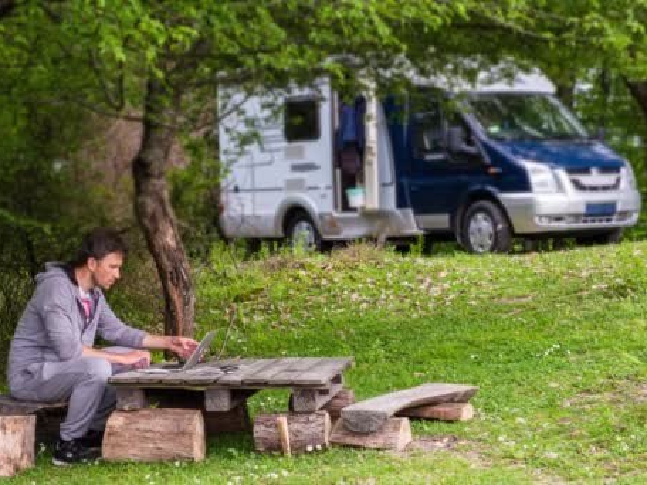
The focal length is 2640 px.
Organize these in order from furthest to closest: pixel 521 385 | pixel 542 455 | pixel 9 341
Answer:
pixel 9 341, pixel 521 385, pixel 542 455

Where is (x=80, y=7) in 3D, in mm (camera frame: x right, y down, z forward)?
(-1410, -1361, 15290)

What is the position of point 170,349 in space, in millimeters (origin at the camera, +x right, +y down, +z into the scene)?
(-900, 632, 15568)

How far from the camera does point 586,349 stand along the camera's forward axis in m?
19.3

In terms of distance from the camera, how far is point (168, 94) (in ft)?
74.5

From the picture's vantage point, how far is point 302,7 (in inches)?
856

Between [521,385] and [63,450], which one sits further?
[521,385]

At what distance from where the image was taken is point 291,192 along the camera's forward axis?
38.1 metres

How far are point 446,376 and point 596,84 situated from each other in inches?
1021

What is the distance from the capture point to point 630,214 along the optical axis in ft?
114

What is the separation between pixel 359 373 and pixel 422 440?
4991 mm

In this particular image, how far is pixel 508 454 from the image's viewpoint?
14.0 m

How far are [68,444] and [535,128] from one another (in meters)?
20.3

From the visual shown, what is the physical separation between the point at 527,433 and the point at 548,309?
303 inches

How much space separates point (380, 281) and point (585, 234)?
891 cm

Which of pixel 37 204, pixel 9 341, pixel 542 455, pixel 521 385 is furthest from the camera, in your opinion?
pixel 37 204

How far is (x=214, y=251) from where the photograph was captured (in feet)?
91.8

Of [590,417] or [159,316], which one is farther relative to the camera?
[159,316]

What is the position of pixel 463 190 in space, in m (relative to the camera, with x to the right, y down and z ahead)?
(1.78, -0.66, 33.72)

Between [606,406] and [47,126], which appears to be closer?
[606,406]

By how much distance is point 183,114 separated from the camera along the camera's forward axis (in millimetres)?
26029

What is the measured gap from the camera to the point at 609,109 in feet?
147

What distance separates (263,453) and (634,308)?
7274 mm
